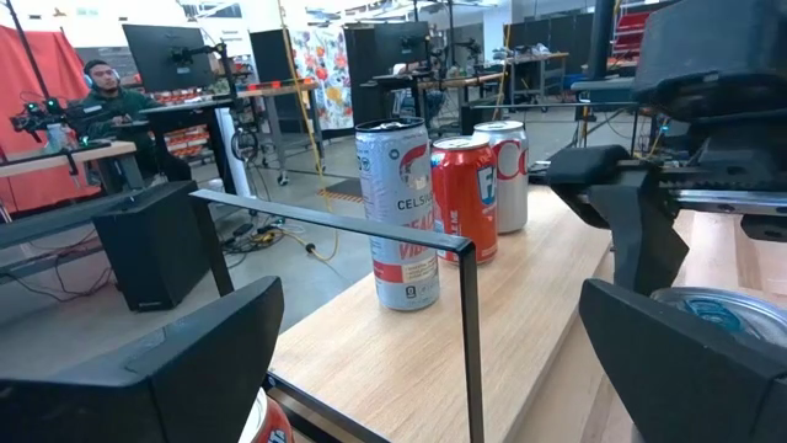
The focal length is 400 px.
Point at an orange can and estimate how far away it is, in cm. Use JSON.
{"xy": [462, 155], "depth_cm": 37.7}
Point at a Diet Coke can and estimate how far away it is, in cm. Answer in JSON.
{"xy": [501, 133], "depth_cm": 43.6}
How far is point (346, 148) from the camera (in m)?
5.12
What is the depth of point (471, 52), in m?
4.53
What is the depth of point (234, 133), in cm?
356.1
